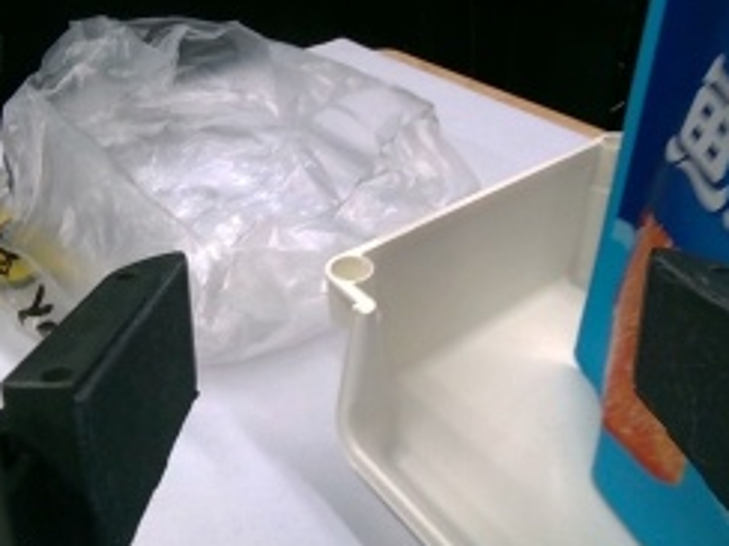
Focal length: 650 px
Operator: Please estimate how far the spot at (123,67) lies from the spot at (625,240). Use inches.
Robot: 14.4
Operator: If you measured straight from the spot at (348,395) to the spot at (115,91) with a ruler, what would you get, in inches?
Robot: 12.6
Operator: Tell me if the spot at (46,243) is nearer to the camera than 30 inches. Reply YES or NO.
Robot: YES.
